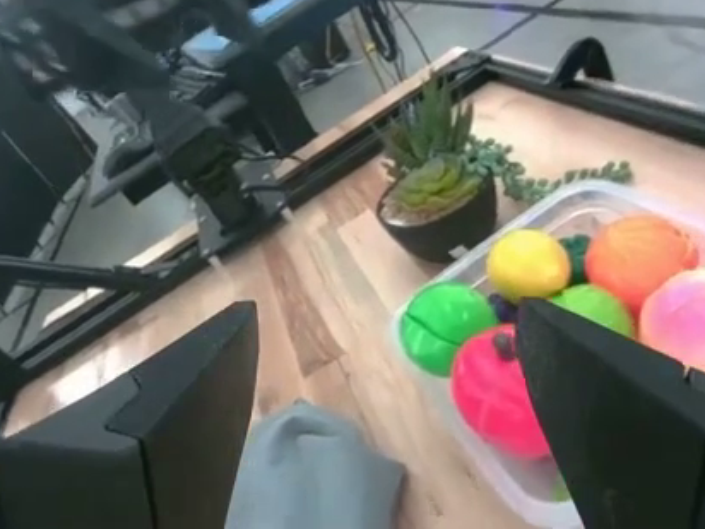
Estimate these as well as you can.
Measured from the camera, is the plant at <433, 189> closer or farther than the bright green round toy fruit at <449, 314>?
A. farther B. closer
A. farther
To get the bright green round toy fruit at <449, 314> over to the cloth at <317, 483>, would it have to go right or left in the image?
A. left B. right
A. left
Looking at the picture, would you say the cloth at <317, 483> is left or right of the yellow round toy fruit at <529, 261>?
A. right B. left
B. left
Picture-wise, does getting the cloth at <317, 483> to the bright green round toy fruit at <449, 314> require moving it down or up?
A. up B. down
A. up
Pick the plant as your reference: is the cloth at <317, 483> to the left or to the right in the frame?
A. left B. right
A. left
